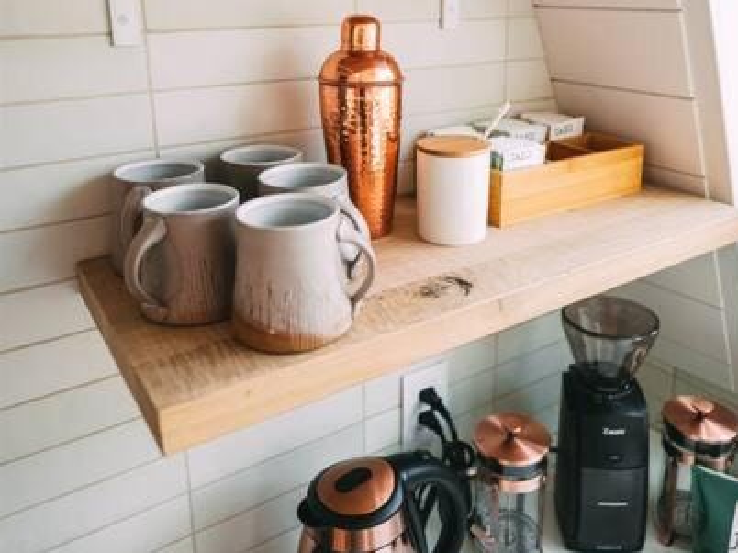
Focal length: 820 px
Width of the white candle jar at pixel (452, 190) greater than 4.9 cm? Answer: Yes.
The ceramic mug at pixel (296, 272): how wide? No need to be exact. Answer: 12 cm.
What's the span of the copper cocktail shaker at pixel (364, 118) along its longest direction? No need to be exact. Answer: 21 cm.
The white candle jar at pixel (452, 190) — real length? No need to be exact. Answer: 11 cm.
